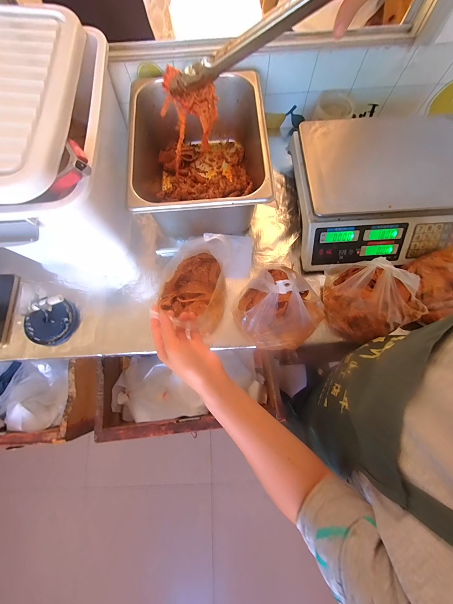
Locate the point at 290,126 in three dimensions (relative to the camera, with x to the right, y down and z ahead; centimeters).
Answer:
(16.8, -46.4, 64.4)

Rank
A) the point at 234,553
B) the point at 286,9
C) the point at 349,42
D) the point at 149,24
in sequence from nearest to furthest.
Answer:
the point at 286,9, the point at 349,42, the point at 149,24, the point at 234,553

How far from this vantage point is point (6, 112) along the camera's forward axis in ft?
1.126

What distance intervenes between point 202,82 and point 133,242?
1.084 ft

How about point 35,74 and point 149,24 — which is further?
point 149,24

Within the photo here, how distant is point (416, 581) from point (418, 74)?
0.851 metres

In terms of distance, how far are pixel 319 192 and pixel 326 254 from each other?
121mm

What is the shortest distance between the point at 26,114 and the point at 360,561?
24.63 inches

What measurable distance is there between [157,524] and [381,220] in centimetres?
173.0

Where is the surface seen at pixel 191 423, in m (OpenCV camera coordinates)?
(-0.074, 0.253, 0.508)

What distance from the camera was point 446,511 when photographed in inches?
5.92

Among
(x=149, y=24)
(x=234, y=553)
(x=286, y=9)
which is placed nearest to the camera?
(x=286, y=9)

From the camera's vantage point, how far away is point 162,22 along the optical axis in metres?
0.640

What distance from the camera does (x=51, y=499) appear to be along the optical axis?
1.279m

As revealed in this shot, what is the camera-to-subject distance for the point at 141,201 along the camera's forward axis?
424 mm

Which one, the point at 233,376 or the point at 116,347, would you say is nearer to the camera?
the point at 116,347

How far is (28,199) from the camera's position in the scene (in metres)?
0.327

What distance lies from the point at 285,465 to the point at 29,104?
0.603 metres

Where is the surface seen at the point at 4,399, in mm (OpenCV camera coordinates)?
(-497, 218, 545)

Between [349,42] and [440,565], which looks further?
[349,42]

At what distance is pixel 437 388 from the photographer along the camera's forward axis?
0.193 meters

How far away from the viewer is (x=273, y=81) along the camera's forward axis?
550 millimetres

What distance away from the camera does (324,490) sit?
27.8cm
